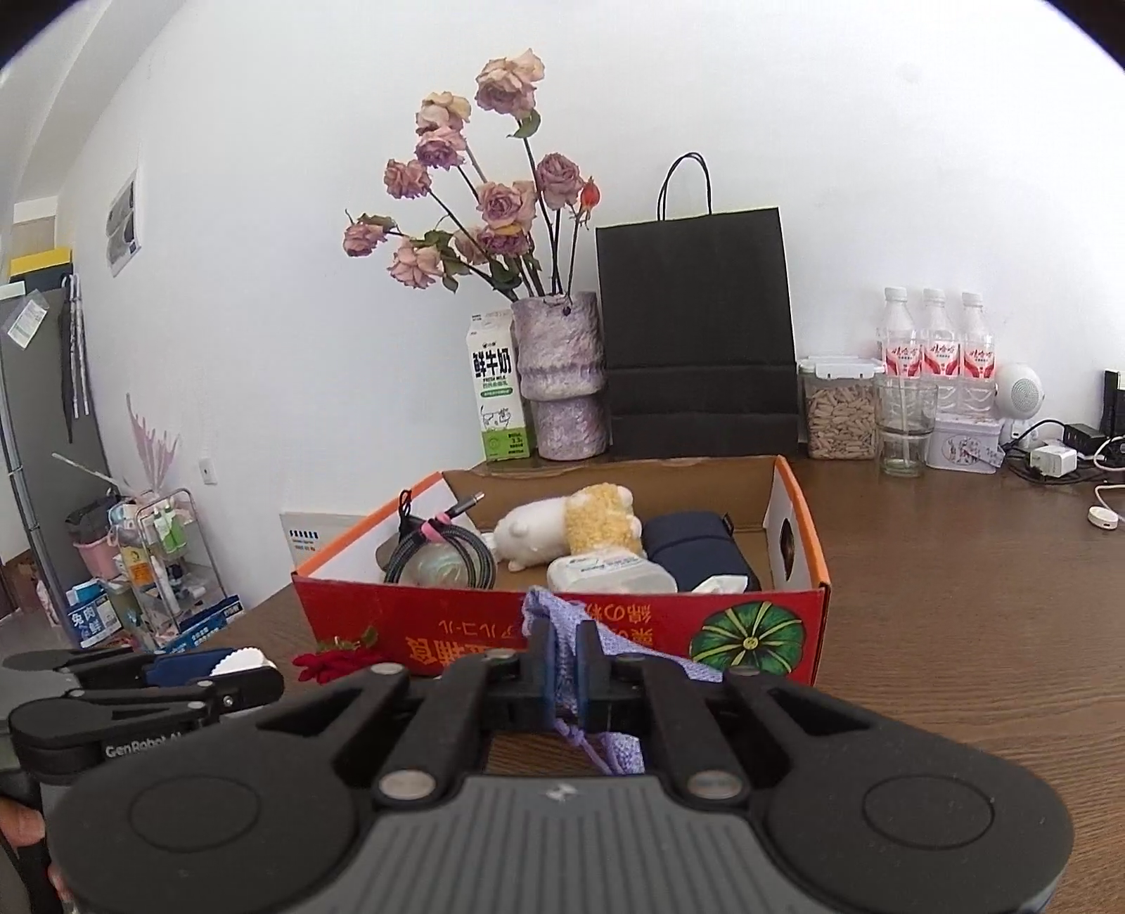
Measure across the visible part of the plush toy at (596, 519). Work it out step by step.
True span ≈ 6.0 cm
Edge pixels: (564, 519), (638, 519)
Span in the image = 638 - 564 = 74 px
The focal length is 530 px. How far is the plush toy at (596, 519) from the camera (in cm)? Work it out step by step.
Distance = focal length * true span / span in the image = 530 * 6.0 / 74 = 43.0 cm
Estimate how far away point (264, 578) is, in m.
1.448
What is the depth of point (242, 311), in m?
1.093
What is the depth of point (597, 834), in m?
0.048
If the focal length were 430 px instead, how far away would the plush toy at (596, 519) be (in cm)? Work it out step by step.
Distance = focal length * true span / span in the image = 430 * 6.0 / 74 = 34.9 cm
